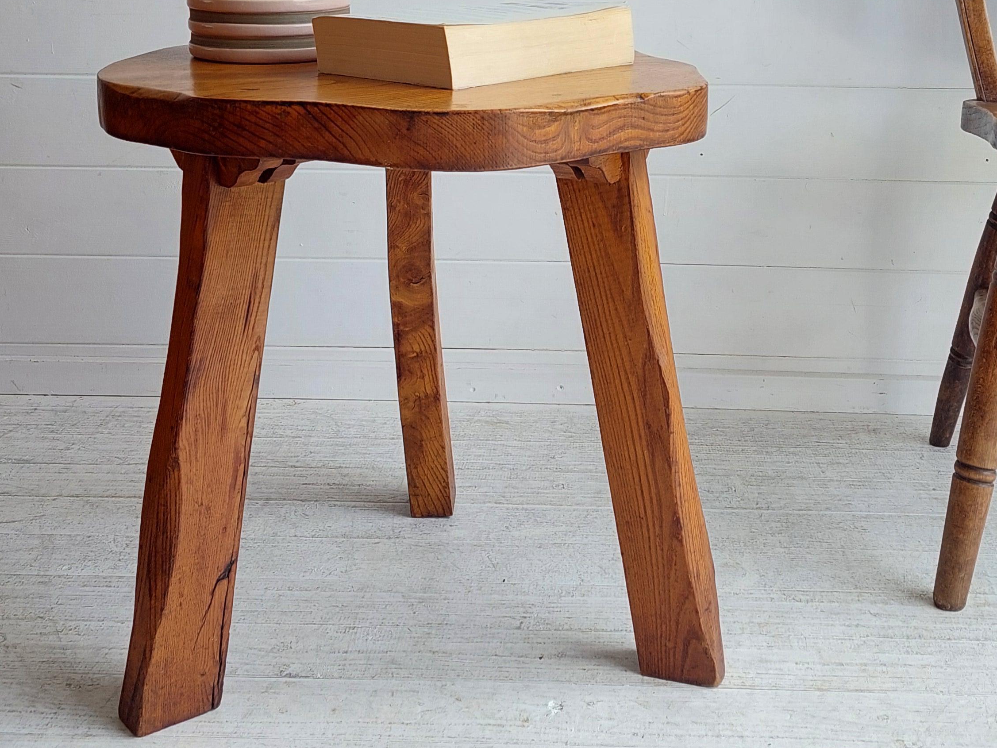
Operator: Let's figure out how wide the tapered wooden leg located at x=203, y=441 is.
Robot: around 0.07m
Operator: The book, length end to end?
Robot: around 0.21m
Operator: How long is the round wooden table top, as best you can tell?
Robot: around 0.38m
Operator: how long the tapered wooden leg located at x=203, y=441 is?
Robot: around 0.38m
